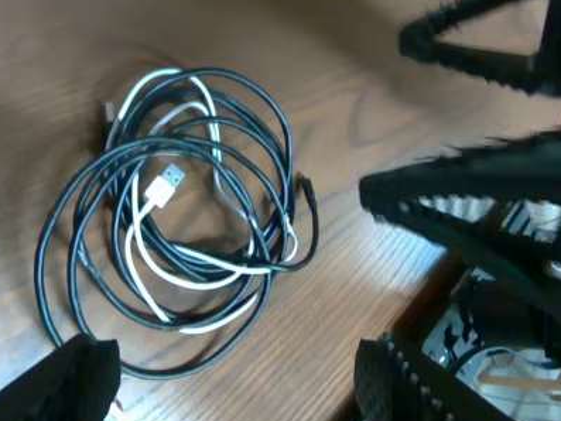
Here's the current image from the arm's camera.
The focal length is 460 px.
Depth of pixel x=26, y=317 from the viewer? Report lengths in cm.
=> About 22.9 centimetres.
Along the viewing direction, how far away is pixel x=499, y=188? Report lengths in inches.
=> About 5.0 inches.
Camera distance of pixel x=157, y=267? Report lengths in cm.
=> About 27.8 centimetres.
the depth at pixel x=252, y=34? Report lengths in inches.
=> About 14.4 inches.
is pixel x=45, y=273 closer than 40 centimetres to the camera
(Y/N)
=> Y.
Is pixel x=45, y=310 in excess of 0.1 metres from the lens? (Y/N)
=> Y.
